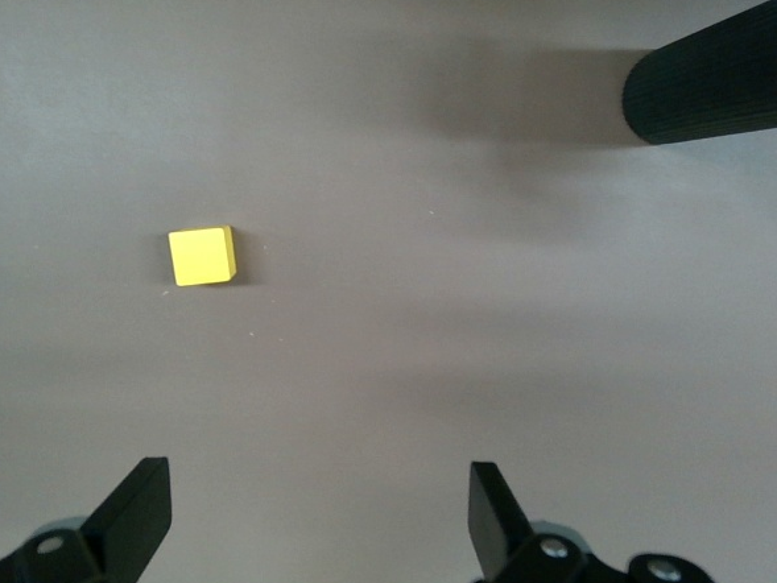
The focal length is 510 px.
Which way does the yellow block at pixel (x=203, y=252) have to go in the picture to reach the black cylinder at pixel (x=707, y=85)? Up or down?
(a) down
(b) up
(b) up
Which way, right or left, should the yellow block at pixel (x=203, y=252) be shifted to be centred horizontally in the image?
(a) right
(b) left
(a) right
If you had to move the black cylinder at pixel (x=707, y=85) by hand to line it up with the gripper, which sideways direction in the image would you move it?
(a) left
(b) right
(a) left
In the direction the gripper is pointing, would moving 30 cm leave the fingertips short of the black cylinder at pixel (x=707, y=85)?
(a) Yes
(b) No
(b) No
